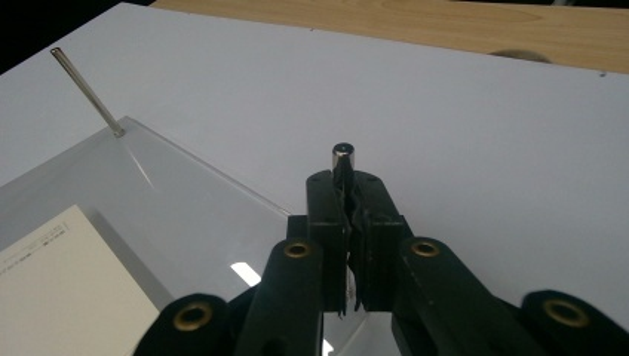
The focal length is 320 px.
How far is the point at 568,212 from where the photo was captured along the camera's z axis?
13.1 centimetres

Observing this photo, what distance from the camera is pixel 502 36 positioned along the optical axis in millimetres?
239

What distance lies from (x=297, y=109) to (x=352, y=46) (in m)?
0.073

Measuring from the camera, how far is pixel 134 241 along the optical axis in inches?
7.12

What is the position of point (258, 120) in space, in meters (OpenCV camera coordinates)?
(-0.037, -0.039, 0.220)

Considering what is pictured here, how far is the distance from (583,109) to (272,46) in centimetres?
22.2

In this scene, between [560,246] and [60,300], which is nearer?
[560,246]

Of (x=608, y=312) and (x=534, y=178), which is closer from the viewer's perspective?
(x=608, y=312)

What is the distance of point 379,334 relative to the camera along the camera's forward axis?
0.378 feet

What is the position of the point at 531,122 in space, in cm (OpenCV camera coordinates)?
(11.0, -2.8, 16.2)

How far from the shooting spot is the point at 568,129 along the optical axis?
0.154 m

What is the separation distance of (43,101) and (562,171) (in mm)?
444

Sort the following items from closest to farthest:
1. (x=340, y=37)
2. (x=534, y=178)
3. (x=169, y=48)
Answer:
1. (x=534, y=178)
2. (x=340, y=37)
3. (x=169, y=48)

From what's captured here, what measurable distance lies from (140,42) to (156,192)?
254 millimetres

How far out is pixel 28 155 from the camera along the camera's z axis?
27.4 cm

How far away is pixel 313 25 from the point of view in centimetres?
32.3

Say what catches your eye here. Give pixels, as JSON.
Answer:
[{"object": "slim rod", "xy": [86, 91]}]

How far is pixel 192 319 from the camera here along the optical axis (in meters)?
0.055
